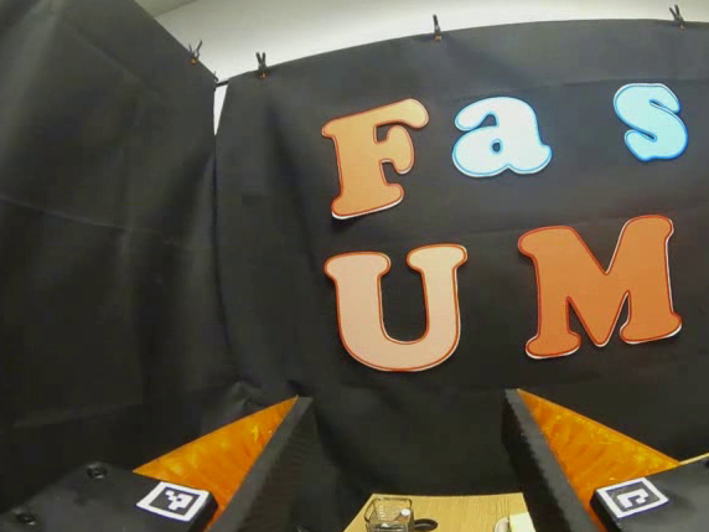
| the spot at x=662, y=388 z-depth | 624 millimetres |
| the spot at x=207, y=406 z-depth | 816 millimetres |
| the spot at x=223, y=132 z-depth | 1073 millimetres |
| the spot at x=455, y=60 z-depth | 878 millimetres |
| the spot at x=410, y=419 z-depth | 813 millimetres |
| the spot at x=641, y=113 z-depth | 672 millimetres |
